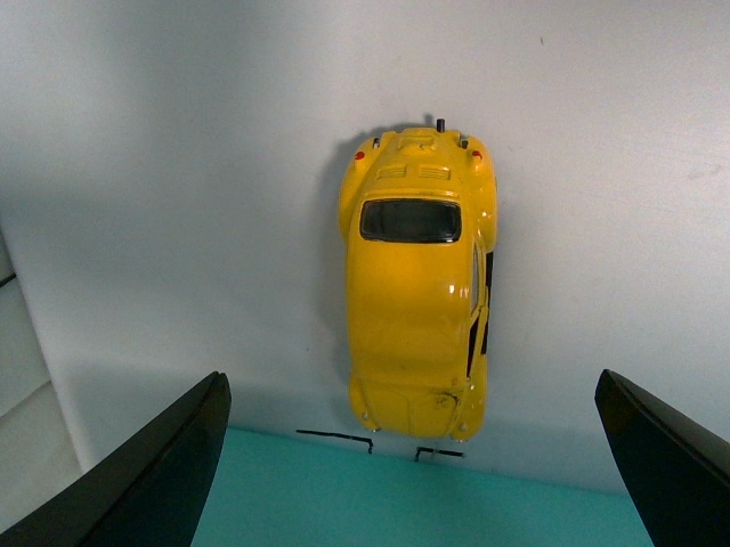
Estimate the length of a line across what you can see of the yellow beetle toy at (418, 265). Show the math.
Real size ≈ 9.3 cm
Opposite edges: (418, 128), (418, 438)
Apparent size = 438 - 128 = 310 px
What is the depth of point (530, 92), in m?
0.12
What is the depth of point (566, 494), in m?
0.17
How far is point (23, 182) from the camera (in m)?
0.17
